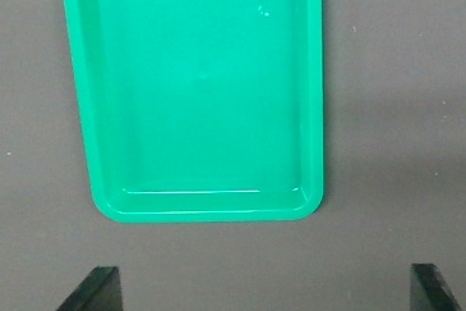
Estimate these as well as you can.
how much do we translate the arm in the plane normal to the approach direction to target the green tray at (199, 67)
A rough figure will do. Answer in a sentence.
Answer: In the wrist camera view, aligning the jaws with the green tray takes a move of 10 centimetres left and 8 centimetres up.
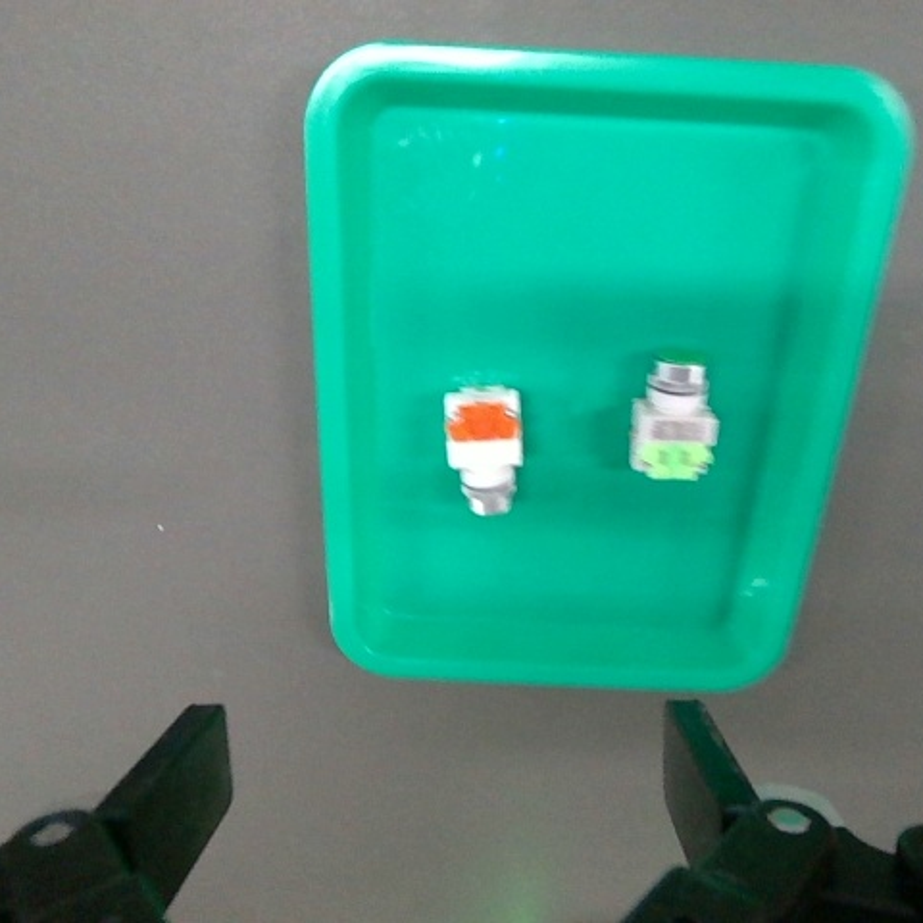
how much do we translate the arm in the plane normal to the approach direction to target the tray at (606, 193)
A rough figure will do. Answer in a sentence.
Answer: In the wrist camera view, aligning the jaws with the tray takes a move of 6 centimetres right and 18 centimetres up.
